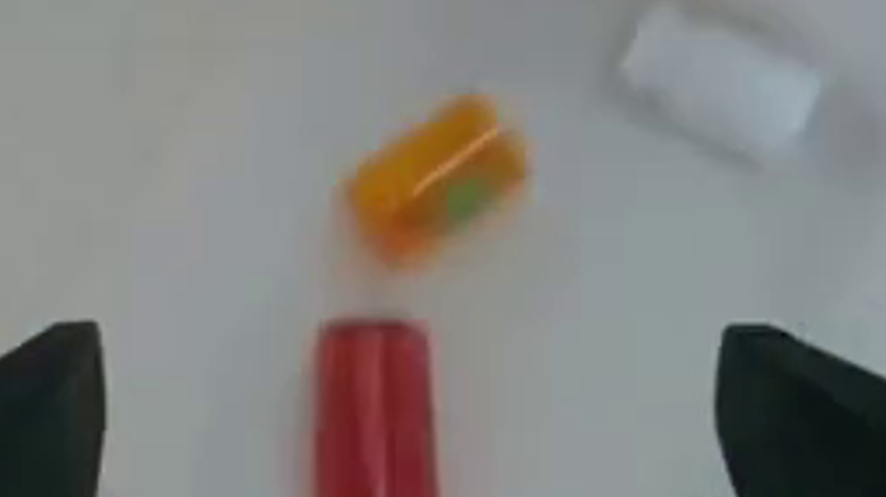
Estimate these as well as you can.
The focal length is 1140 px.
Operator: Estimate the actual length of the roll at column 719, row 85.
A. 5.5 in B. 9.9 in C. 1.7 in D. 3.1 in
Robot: D
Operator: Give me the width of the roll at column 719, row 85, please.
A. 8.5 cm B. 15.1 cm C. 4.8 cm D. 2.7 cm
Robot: C
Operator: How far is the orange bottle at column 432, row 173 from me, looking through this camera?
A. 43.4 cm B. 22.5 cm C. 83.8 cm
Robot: A
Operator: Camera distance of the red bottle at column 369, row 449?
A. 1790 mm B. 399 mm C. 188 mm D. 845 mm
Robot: B
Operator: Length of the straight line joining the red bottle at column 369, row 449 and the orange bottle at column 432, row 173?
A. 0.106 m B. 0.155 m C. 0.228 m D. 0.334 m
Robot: A
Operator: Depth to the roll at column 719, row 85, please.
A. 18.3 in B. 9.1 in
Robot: A
